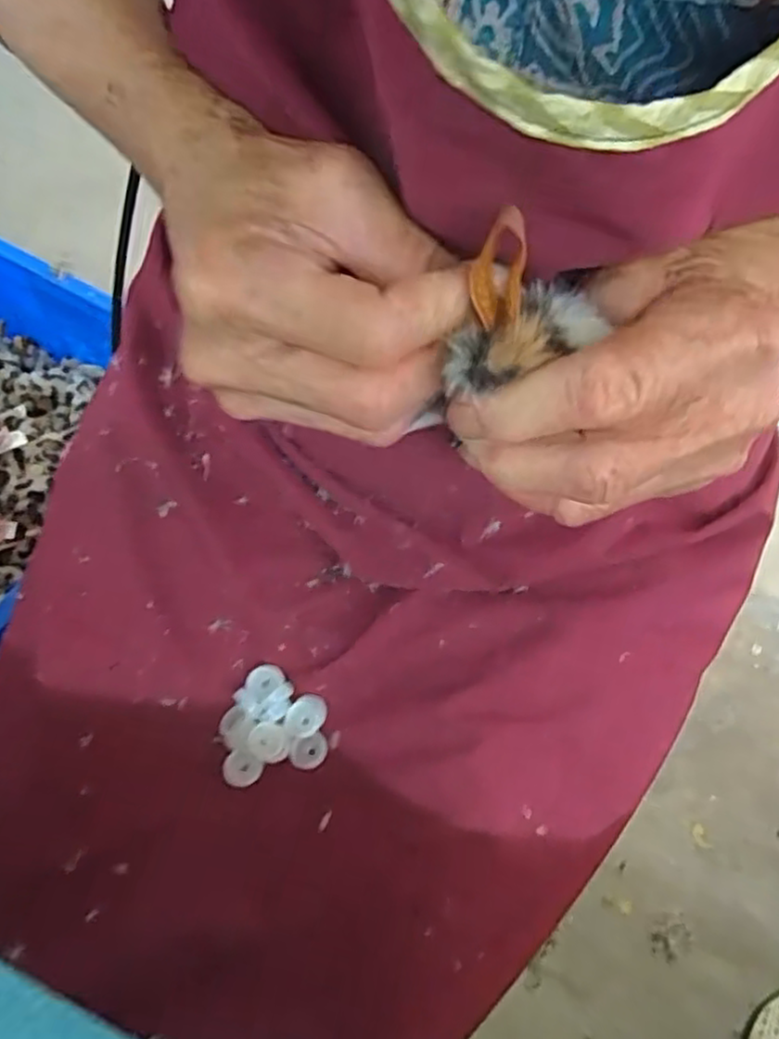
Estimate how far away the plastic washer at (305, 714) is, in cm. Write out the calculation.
Edges: (305, 694), (305, 738)
Actual span ≈ 2.1 cm
Span in the image = 738 - 694 = 44 px
Focal length ≈ 690 px
Depth = focal length · actual span / span in the image = 690 · 2.1 / 44 = 32.9 cm
